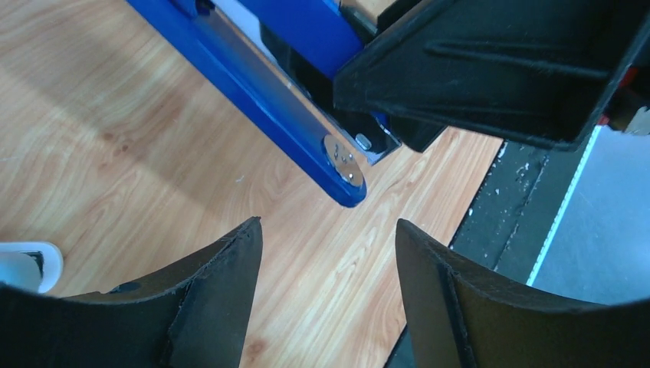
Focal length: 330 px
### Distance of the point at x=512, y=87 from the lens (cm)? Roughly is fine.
Looks like 10cm.

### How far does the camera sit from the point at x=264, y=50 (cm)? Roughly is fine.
I'd say 12cm.

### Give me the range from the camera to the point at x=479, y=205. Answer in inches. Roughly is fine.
Roughly 13in from the viewpoint.

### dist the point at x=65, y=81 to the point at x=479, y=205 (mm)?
roughly 352mm

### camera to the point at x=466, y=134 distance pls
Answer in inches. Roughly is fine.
13in or so.

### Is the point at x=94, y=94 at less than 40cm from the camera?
Yes

